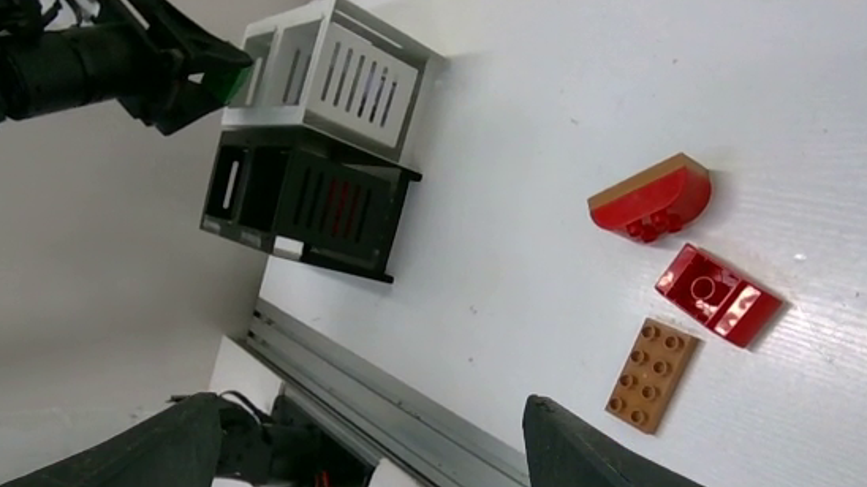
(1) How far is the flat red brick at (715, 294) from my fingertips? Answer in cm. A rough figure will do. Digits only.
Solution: 26
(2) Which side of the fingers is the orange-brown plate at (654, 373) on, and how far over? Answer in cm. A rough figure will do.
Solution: 16 right
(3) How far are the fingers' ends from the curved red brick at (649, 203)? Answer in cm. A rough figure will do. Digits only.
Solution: 27
